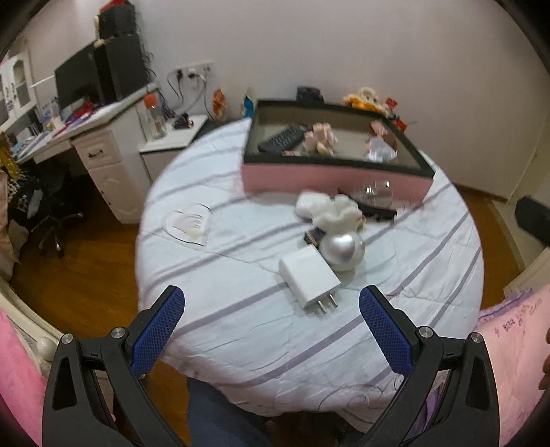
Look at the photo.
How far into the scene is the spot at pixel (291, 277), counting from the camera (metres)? Approximately 0.184m
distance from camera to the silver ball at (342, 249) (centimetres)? Approximately 18.3cm
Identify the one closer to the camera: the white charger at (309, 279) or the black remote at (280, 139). The white charger
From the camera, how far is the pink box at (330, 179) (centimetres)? Approximately 25.6cm
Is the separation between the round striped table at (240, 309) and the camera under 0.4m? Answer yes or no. Yes
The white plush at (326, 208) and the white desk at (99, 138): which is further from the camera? The white desk
